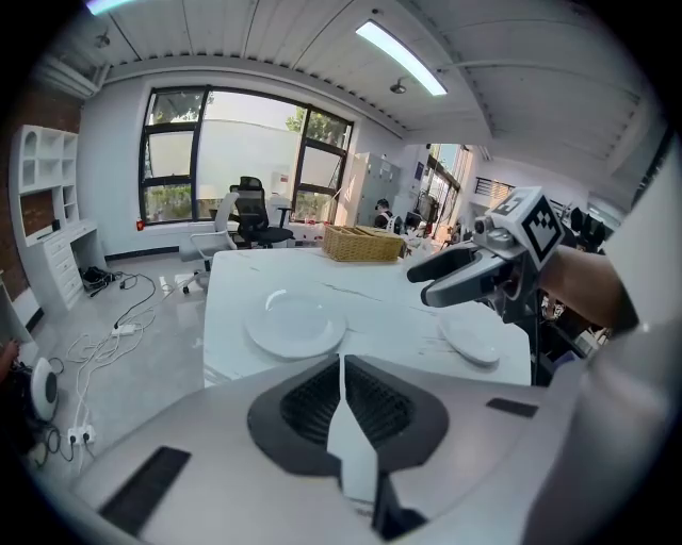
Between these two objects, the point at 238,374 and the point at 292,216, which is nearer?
the point at 238,374

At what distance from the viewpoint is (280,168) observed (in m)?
2.006

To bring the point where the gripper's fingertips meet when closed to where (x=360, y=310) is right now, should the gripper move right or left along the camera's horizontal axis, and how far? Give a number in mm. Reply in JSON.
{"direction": "right", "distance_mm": 32}

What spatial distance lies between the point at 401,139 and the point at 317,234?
2954 mm

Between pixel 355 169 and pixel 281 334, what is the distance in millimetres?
3221

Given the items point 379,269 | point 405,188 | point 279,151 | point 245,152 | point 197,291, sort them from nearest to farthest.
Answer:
point 379,269, point 197,291, point 245,152, point 279,151, point 405,188

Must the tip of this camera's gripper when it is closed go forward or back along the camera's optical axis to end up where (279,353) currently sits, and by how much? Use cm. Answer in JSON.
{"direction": "forward", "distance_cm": 6.9}

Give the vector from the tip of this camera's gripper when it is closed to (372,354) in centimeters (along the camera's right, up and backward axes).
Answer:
(3.9, -6.3, -10.5)

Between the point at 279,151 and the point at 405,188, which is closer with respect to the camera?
the point at 279,151

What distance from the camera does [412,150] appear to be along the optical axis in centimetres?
315.1

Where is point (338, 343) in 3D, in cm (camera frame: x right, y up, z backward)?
(-0.2, -9.8, -21.7)

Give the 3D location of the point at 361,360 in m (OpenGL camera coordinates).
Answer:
(0.014, -0.055, -0.095)

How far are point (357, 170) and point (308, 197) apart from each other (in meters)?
1.062

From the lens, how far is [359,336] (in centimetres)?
24.3

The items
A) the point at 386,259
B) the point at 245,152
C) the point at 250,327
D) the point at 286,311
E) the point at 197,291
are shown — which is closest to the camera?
the point at 250,327

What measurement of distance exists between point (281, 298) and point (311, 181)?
3.152 meters

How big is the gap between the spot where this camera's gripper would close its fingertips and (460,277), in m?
0.137

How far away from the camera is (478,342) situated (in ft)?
0.856

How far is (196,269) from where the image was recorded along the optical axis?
152.6 cm

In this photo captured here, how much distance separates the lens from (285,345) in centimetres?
19.6

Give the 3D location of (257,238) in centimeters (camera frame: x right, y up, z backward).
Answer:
(-96.9, 42.1, -174.5)

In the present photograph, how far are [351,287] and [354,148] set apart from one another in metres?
3.337

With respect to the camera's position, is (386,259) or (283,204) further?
(283,204)

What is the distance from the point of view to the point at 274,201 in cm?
212.4

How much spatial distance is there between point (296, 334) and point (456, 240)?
3358 mm

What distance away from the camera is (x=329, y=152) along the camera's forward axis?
8.794 ft

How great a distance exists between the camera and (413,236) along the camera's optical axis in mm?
521
